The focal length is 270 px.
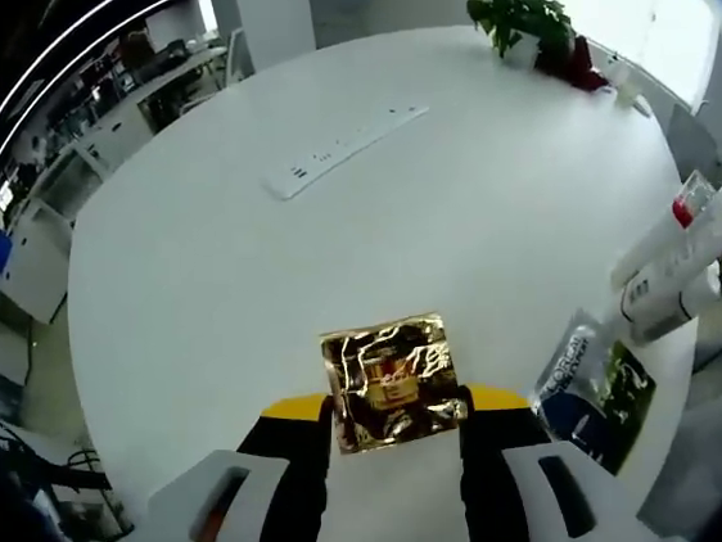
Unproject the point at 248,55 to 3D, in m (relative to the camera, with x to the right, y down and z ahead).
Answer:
(-1.034, -1.871, 1.686)

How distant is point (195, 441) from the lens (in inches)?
7.17

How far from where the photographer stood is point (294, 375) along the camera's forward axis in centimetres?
21.0

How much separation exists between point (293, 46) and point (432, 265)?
9.237ft

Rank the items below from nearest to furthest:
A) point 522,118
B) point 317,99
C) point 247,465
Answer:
1. point 247,465
2. point 522,118
3. point 317,99

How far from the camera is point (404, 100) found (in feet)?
1.371

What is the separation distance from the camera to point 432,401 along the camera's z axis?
11.1cm

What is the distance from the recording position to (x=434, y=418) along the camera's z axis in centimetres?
10.7

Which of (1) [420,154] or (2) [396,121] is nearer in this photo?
(1) [420,154]

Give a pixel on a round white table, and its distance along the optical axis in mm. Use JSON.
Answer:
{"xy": [219, 276], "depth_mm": 268}

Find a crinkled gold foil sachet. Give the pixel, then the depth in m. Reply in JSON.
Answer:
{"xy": [391, 384], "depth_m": 0.116}

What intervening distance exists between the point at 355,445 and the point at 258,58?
108.65 inches

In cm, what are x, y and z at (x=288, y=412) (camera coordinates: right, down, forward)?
(-2.6, 5.0, 8.4)

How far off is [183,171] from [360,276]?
39.8cm

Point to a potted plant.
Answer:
[524, 14]

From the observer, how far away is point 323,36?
2.259 meters

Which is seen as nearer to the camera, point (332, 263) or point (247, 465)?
point (247, 465)

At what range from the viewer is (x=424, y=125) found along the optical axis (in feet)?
1.207

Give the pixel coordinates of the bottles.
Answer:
(676, 258)

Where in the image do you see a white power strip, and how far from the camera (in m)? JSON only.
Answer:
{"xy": [342, 149], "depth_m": 0.351}

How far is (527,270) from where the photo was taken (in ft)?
0.760

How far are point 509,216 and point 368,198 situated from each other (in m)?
0.161
